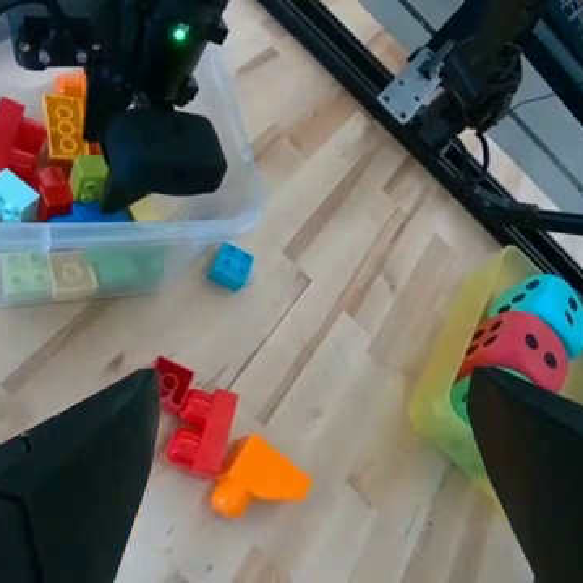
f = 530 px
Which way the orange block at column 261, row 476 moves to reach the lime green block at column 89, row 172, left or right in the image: left.
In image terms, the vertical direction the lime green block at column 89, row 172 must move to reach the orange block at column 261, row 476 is down.
